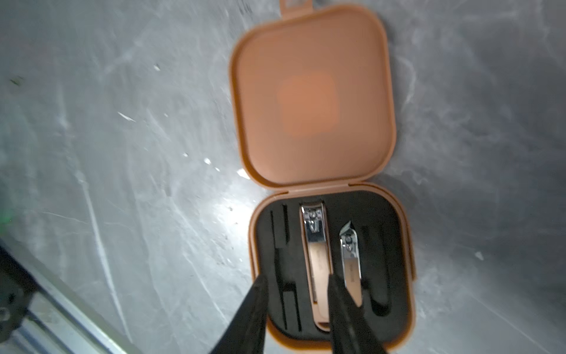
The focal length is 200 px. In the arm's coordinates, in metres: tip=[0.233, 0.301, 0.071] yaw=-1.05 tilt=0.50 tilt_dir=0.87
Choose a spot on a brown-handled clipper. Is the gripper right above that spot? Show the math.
Brown-handled clipper: at (313, 211)
Spot straight below the gripper: (300, 251)
Offset right in the image ≈ 0.008 m
Offset up in the image ≈ 0.026 m
Image right, in the arm's axes = (cos(yaw), sin(yaw)) = (cos(-1.05), sin(-1.05)) = (0.498, -0.867)
Image up, in the arm's axes = (-sin(yaw), cos(yaw)) = (0.867, 0.498)
Move = offset right × image right + offset up × image up = 0.008 × (0.498, -0.867) + 0.026 × (0.867, 0.498) = (0.027, 0.006) m
New position = tip + move = (0.233, 0.301) + (0.027, 0.006) = (0.260, 0.307) m
Distance to move = √(0.027² + 0.006²) = 0.028 m
Lined up (within 0.02 m)? 0.028 ≥ 0.02, so no
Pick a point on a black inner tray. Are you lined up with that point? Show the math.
Black inner tray: at (362, 207)
Spot straight below the gripper: (300, 251)
Offset right in the image ≈ 0.041 m
Offset up in the image ≈ 0.031 m
Image right, in the arm's axes = (cos(yaw), sin(yaw)) = (cos(-1.05), sin(-1.05)) = (0.498, -0.867)
Image up, in the arm's axes = (-sin(yaw), cos(yaw)) = (0.867, 0.498)
Move = offset right × image right + offset up × image up = 0.041 × (0.498, -0.867) + 0.031 × (0.867, 0.498) = (0.047, -0.020) m
New position = tip + move = (0.233, 0.301) + (0.047, -0.020) = (0.280, 0.281) m
Distance to move = √(0.047² + (-0.020)²) = 0.051 m
Lined up (within 0.02 m)? 0.051 ≥ 0.02, so no
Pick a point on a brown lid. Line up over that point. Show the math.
Brown lid: at (311, 78)
Spot straight below the gripper: (300, 251)
Offset right in the image ≈ 0.006 m
Offset up in the image ≈ 0.112 m
Image right, in the arm's axes = (cos(yaw), sin(yaw)) = (cos(-1.05), sin(-1.05)) = (0.498, -0.867)
Image up, in the arm's axes = (-sin(yaw), cos(yaw)) = (0.867, 0.498)
Move = offset right × image right + offset up × image up = 0.006 × (0.498, -0.867) + 0.112 × (0.867, 0.498) = (0.100, 0.051) m
New position = tip + move = (0.233, 0.301) + (0.100, 0.051) = (0.333, 0.352) m
Distance to move = √(0.100² + 0.051²) = 0.112 m
Lined up already (within 0.02 m)? 0.112 ≥ 0.02, so no
